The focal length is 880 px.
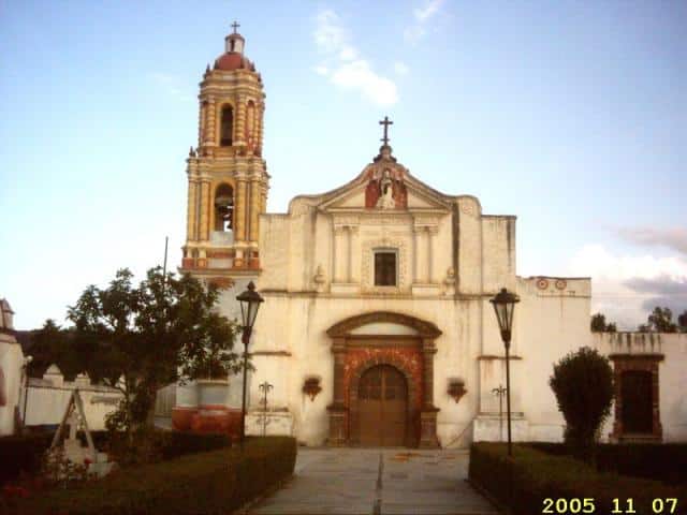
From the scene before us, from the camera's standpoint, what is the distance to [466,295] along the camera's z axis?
31.4 metres

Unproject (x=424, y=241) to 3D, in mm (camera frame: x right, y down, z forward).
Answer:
(2929, -563, 31938)

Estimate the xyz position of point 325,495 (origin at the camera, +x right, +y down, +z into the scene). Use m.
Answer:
(-0.35, 4.73, 17.58)

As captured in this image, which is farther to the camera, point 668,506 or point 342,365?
point 342,365

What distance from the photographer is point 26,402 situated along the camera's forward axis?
1377 inches

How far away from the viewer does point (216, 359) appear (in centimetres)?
2158

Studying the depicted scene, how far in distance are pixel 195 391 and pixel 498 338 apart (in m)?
11.2

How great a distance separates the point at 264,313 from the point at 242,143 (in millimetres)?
16963

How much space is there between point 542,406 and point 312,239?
10.1 meters

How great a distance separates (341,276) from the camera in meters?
31.8

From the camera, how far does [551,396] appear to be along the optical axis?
31016 mm

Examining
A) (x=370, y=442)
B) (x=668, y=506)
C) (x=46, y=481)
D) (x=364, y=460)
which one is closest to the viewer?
(x=668, y=506)

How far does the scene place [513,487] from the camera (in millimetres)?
14578

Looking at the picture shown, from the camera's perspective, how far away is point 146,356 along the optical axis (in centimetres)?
2122

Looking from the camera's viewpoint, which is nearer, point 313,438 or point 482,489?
point 482,489

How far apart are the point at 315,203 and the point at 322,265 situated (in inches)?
92.7

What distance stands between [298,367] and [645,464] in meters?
13.0

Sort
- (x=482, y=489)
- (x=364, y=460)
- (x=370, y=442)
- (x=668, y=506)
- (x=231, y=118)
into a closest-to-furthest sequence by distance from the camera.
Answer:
(x=668, y=506) → (x=482, y=489) → (x=364, y=460) → (x=370, y=442) → (x=231, y=118)

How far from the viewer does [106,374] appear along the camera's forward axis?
21219 millimetres

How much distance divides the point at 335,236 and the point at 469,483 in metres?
13.5

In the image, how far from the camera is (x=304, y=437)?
102ft

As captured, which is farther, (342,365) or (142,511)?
(342,365)

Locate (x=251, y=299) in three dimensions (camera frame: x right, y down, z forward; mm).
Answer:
(-1891, 873, 18203)
